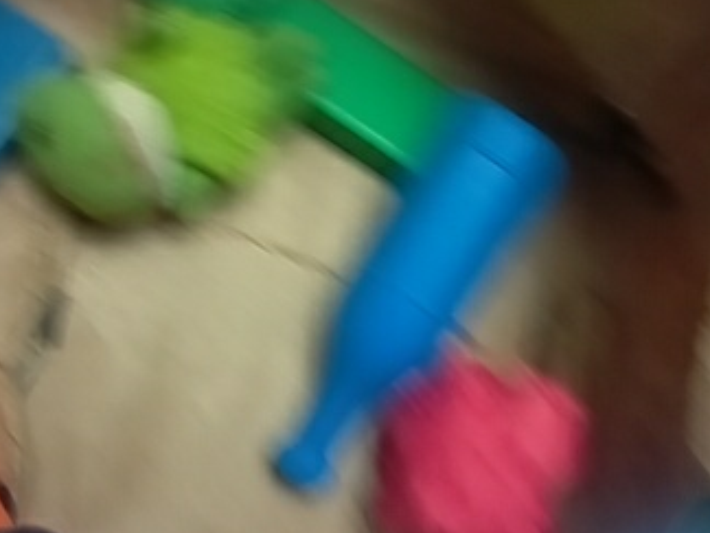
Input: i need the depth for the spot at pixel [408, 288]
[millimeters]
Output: 187 mm
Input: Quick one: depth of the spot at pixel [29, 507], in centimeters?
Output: 17.9 cm
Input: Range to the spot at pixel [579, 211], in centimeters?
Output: 23.1 cm
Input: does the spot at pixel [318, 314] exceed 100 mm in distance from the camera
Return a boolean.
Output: true
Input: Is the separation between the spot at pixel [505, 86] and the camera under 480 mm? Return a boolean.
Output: true
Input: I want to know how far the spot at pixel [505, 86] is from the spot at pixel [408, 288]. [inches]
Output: 3.2 in
